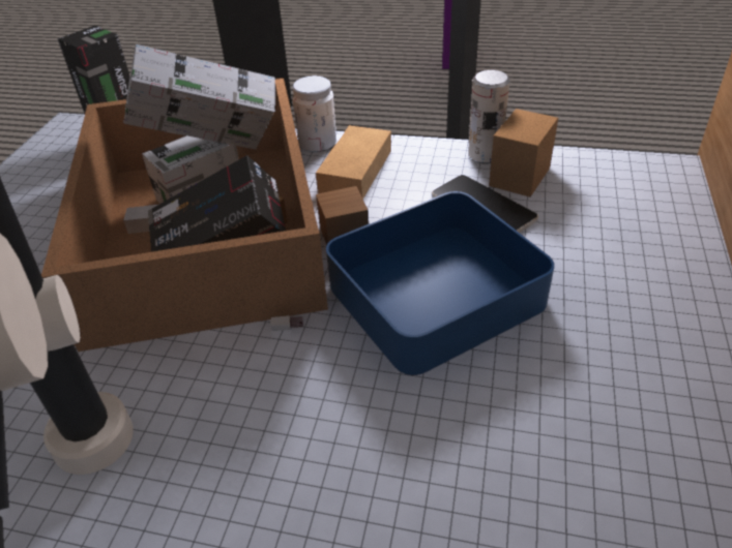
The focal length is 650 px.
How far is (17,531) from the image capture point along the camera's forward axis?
1.976ft

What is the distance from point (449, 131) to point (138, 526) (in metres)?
1.660

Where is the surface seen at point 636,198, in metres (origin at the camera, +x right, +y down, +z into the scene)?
(0.385, -0.109, 0.941)

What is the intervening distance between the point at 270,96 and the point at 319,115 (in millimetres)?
148

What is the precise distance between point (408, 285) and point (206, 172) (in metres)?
0.347

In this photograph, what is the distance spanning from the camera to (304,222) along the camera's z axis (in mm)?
735

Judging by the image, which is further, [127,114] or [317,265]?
[127,114]

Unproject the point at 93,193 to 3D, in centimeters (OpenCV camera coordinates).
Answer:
(-37.5, -11.0, 88.7)

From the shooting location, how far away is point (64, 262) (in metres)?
0.727

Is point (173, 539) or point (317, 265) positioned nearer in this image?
point (173, 539)

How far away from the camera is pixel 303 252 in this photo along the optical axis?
0.734 meters

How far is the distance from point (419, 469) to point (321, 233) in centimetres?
38.9

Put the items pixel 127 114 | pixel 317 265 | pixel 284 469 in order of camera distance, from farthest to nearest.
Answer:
1. pixel 127 114
2. pixel 317 265
3. pixel 284 469

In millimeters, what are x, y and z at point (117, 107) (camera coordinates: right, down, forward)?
(-377, -253, 976)

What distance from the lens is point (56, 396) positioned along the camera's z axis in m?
0.585

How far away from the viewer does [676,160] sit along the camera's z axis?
1.006 m

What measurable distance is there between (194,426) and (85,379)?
0.128 m

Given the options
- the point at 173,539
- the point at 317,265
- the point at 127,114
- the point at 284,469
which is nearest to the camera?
the point at 173,539

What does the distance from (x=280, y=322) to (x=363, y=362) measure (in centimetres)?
11.4

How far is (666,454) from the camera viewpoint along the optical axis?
2.090 feet

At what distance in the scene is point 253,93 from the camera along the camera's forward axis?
2.872 ft

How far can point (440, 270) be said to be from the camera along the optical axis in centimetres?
84.0

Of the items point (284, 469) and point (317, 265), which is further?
point (317, 265)
